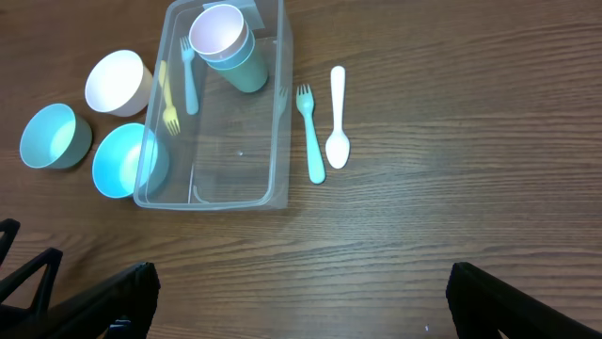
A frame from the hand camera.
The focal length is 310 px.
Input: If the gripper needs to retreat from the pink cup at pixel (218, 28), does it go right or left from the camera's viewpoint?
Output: Right
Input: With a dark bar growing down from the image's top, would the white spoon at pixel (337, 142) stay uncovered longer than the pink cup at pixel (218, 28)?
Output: Yes
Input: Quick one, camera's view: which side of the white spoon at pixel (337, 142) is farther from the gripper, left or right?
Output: Right
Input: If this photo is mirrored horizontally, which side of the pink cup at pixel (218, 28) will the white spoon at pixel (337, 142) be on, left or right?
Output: Left
